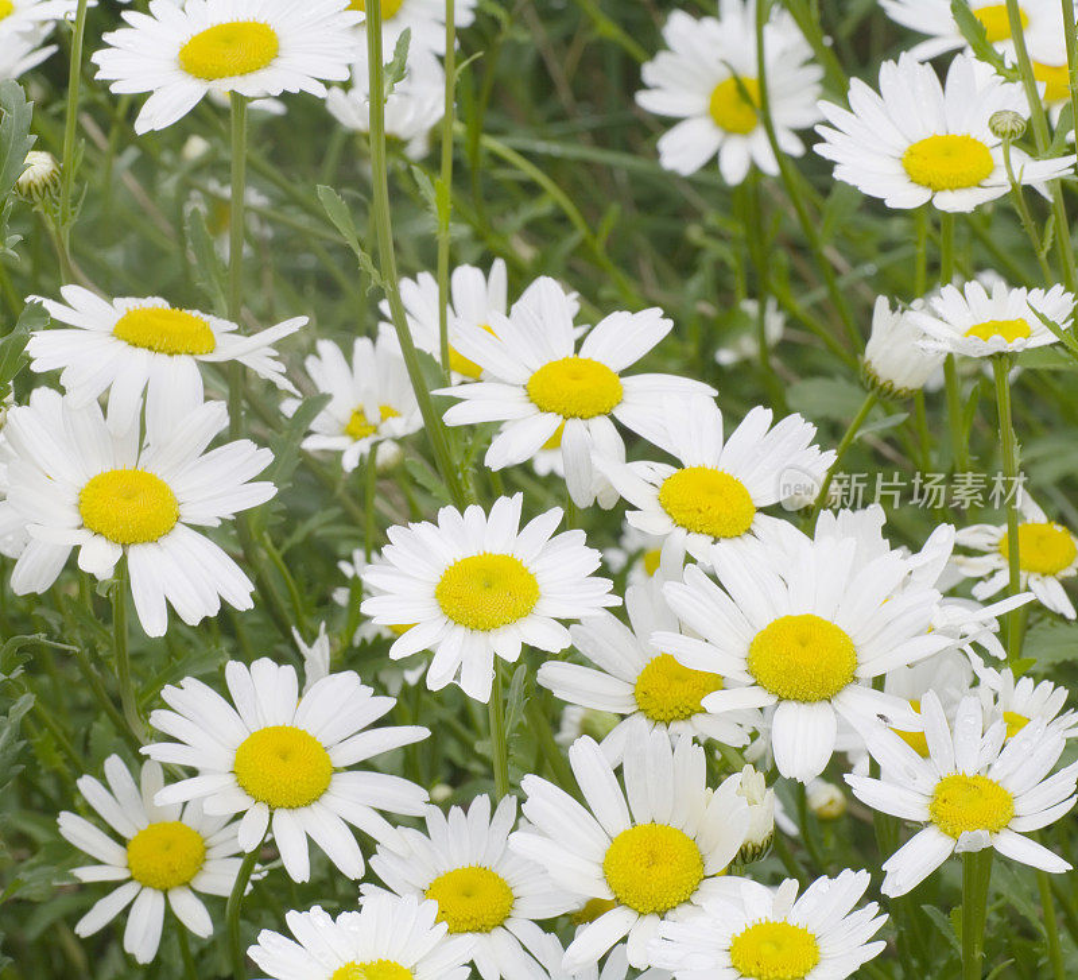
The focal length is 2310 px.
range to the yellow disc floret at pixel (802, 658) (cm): 38.8
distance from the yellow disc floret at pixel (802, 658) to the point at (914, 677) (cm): 5.1
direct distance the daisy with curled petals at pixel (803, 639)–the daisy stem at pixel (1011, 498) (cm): 6.1
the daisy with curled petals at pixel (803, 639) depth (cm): 39.2
